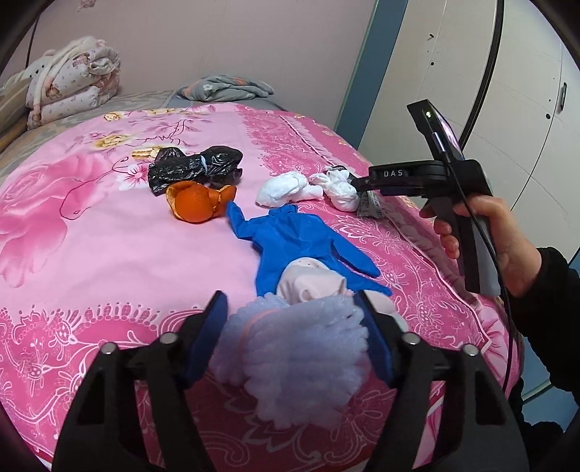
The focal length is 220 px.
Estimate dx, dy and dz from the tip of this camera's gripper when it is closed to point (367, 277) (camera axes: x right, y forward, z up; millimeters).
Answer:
(67, 57, -2)

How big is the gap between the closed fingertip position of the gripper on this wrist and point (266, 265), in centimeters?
3.8

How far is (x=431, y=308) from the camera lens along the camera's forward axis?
16.5 cm

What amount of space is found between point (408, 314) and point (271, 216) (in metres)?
0.15

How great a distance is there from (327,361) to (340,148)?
52.6 cm

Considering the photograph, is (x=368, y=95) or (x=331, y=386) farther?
(x=368, y=95)

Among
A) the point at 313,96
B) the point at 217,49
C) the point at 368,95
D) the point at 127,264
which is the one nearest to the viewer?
the point at 127,264

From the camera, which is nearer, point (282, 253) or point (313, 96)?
point (282, 253)

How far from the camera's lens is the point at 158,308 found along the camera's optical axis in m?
0.12

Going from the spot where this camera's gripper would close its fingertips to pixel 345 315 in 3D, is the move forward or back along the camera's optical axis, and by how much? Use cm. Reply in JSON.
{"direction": "back", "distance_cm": 3.7}

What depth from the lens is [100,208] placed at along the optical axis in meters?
0.18

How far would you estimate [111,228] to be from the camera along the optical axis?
6.53 inches

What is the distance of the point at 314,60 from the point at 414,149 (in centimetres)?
102.8

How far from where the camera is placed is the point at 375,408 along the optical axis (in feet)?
0.30

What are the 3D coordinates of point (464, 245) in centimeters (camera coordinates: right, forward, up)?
(17.7, 17.8, -1.1)

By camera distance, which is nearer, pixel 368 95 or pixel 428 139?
pixel 428 139

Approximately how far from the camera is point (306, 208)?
26.7cm

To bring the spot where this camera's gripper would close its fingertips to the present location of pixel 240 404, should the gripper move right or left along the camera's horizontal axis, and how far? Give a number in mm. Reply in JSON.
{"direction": "left", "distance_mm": 26}

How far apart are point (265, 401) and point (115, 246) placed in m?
0.17

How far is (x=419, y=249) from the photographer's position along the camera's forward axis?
0.799 feet

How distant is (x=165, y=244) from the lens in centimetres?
17.3

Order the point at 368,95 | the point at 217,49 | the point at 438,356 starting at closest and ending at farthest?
1. the point at 438,356
2. the point at 217,49
3. the point at 368,95

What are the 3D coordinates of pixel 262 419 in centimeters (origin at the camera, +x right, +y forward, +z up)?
(-1.3, 7.5, -8.3)

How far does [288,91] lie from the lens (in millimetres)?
1457

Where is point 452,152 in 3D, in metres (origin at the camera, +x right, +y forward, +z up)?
(0.156, 0.163, 0.080)

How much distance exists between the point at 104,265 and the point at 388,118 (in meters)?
1.54

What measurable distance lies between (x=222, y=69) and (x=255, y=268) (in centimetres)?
165.3
